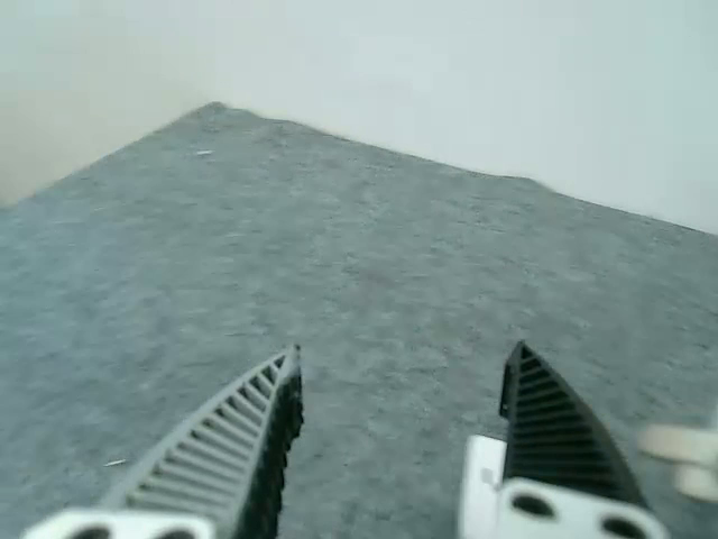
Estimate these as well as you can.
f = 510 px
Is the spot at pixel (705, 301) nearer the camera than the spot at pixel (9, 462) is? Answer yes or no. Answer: no
